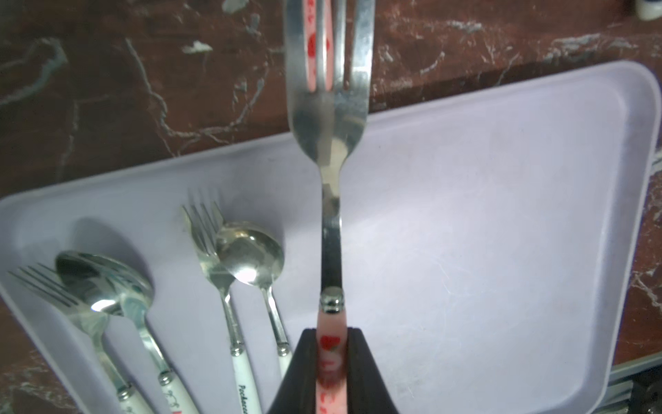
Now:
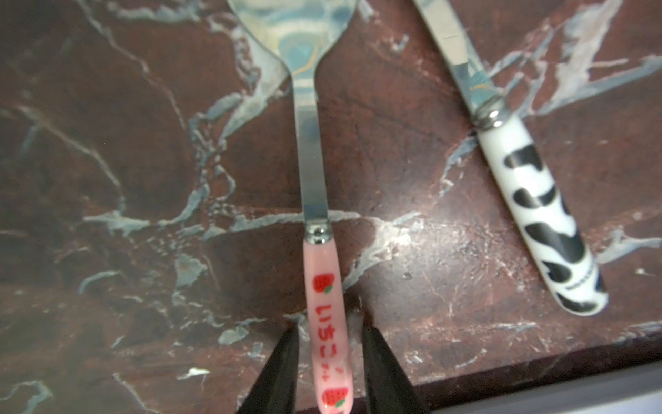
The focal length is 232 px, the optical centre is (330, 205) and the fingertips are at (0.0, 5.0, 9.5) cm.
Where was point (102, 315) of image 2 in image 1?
out of view
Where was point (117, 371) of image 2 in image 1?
[130, 36]
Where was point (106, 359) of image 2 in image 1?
[122, 18]
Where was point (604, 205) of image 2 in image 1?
out of view
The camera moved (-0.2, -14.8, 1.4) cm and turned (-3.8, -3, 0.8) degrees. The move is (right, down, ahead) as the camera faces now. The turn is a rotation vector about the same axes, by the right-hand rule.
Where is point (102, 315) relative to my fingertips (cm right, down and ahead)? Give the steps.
Same point in image 1: out of view, so can't triangulate
Depth by eye ≈ 8.8 cm
Right of the camera ≈ -8.6 cm
Down from the camera ≈ 3.9 cm
Offset = (right, down, depth) - fingertips = (-8.6, 3.9, 8.8) - (0.0, 5.0, 9.5) = (-8.6, -1.1, -0.7) cm
Would closing now pinch that exact spot? no
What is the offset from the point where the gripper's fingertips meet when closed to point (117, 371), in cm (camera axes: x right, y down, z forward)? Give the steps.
Same point in image 1: (130, 36)
Lens distortion: small
Corrected for the turn = (130, 36) rotated by (3.8, 3, -0.8) degrees = (139, 22)
Shift in y = 22 - 371 = -349 px
Pixels from centre = 22 - 205 = -183 px
Depth = (focal length · move down - pixels from centre · move ahead) / shift = (232 · (-14.8) - (-183) · 1.4) / (-349) = (-3433.6 - (-256.2)) / (-349) = -3177.4 / (-349) = 9.1 cm
Right of the camera ≈ -8.4 cm
Down from the camera ≈ 6.1 cm
Offset = (right, down, depth) - fingertips = (-8.4, 6.1, 9.1) - (0.0, 5.0, 9.5) = (-8.4, 1.1, -0.4) cm
Would closing now pinch that exact spot? no
